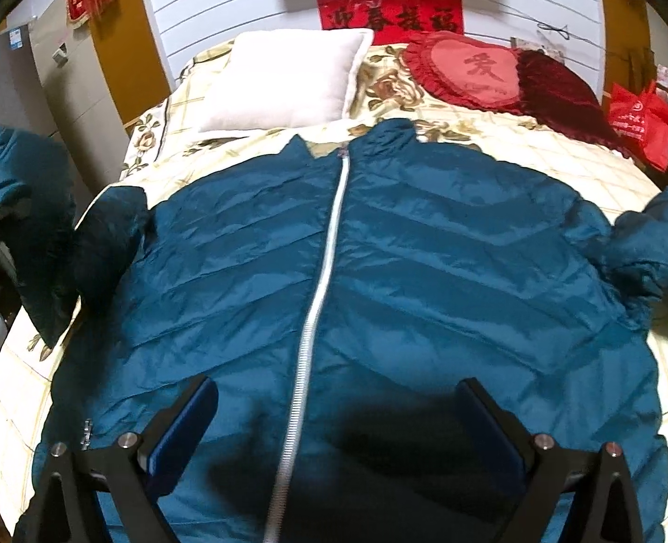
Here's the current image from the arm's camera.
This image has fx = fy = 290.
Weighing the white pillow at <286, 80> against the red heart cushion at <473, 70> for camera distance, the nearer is the white pillow.
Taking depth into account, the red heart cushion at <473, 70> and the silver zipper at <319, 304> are 91.8 centimeters apart.
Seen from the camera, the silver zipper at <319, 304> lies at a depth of 20.0 centimeters.
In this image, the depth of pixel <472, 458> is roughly 10.7 centimeters.
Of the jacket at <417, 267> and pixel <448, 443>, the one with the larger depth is the jacket at <417, 267>.
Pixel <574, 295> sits 15.8 centimeters from the camera.
